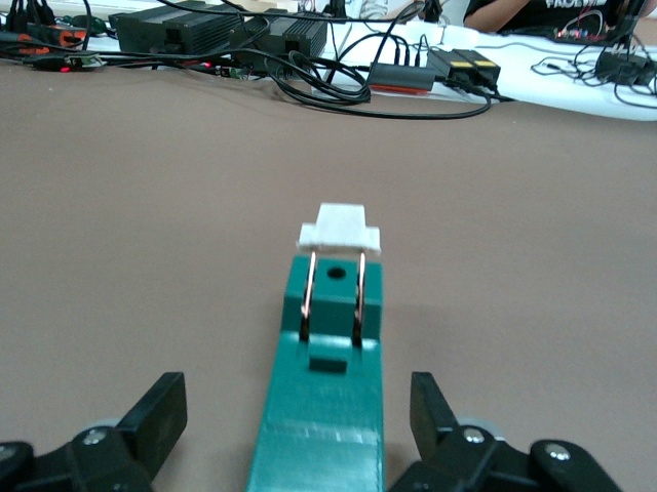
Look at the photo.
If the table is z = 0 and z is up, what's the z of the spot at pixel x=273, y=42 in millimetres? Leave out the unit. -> 41
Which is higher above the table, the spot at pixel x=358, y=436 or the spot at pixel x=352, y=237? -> spot at pixel x=352, y=237
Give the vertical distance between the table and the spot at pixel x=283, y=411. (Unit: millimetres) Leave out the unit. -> 31
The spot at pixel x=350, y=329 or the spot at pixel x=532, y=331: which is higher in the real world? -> spot at pixel x=350, y=329
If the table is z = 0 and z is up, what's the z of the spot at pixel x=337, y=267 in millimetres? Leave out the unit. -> 47
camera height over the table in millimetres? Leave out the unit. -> 162
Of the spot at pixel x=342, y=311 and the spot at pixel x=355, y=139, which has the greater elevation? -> spot at pixel x=342, y=311
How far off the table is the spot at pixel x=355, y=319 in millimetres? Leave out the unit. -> 38
